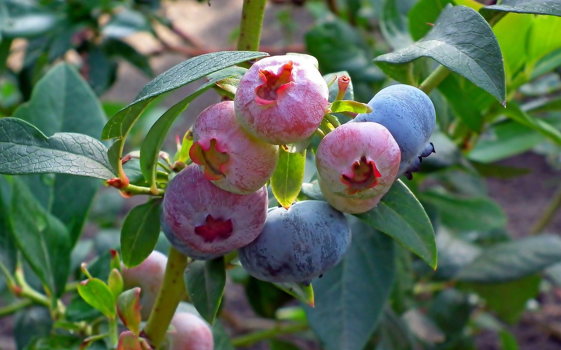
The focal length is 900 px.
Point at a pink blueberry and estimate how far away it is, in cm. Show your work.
Pixel: (212, 213)
Endpoints: (164, 199), (261, 228)
Span in pixels = √((261 - 164)² + (228 - 199)²) = 101 px
Actual span ≈ 1.5 cm
Depth = focal length · actual span / span in pixels = 900 · 1.5 / 101 = 13.4 cm
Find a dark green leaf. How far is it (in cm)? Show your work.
Pixel: (173, 83)
Endpoints: (101, 135), (262, 52)
Span in pixels = √((262 - 101)² + (135 - 52)²) = 181 px
Actual span ≈ 2.5 cm
Depth = focal length · actual span / span in pixels = 900 · 2.5 / 181 = 12.4 cm
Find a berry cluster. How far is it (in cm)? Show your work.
Pixel: (251, 161)
Endpoints: (166, 233), (428, 100)
Span in pixels = √((428 - 166)² + (233 - 100)²) = 294 px
Actual span ≈ 4.1 cm
Depth = focal length · actual span / span in pixels = 900 · 4.1 / 294 = 12.6 cm
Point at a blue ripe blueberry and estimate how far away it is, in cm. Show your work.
Pixel: (297, 243)
Endpoints: (243, 266), (346, 222)
Span in pixels = √((346 - 243)² + (266 - 222)²) = 112 px
Actual span ≈ 1.7 cm
Depth = focal length · actual span / span in pixels = 900 · 1.7 / 112 = 13.7 cm
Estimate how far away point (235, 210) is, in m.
0.129
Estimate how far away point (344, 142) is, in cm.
12.1
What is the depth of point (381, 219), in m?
0.139
